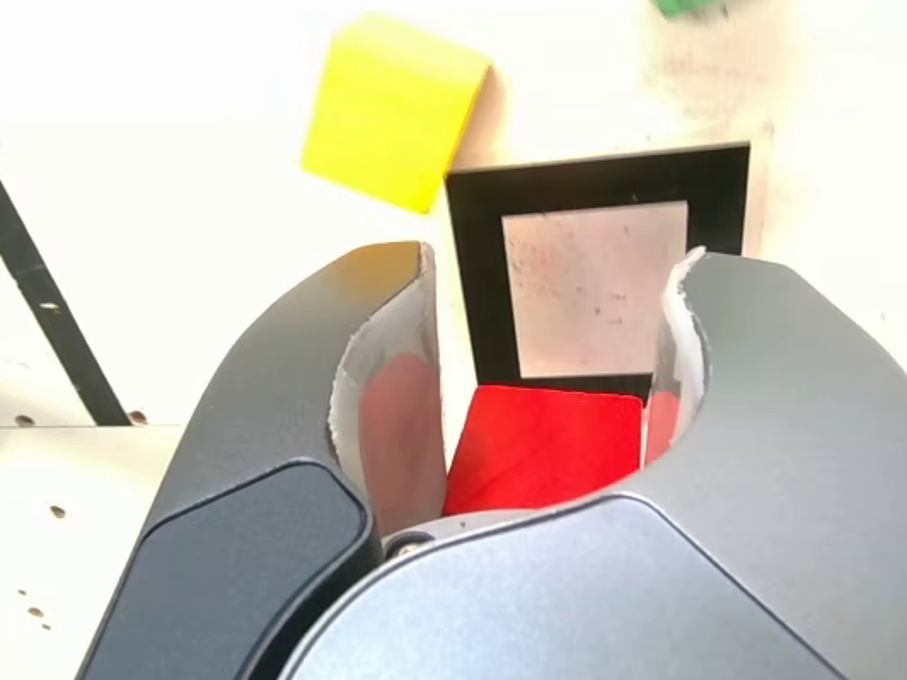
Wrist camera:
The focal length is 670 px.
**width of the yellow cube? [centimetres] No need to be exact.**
Approximately 4 cm

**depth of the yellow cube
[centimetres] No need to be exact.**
Approximately 17 cm

